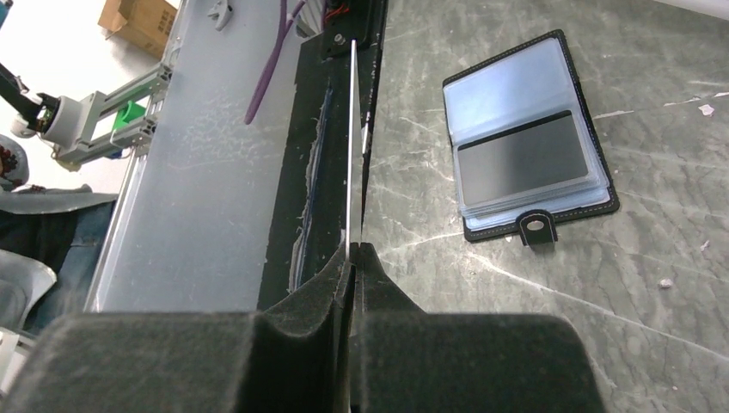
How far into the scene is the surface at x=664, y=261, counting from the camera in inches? 8.6 inches
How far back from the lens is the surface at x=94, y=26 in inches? 92.1 inches
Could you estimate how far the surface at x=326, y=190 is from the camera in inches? 15.5 inches
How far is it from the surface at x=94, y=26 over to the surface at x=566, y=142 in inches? 118.8 inches
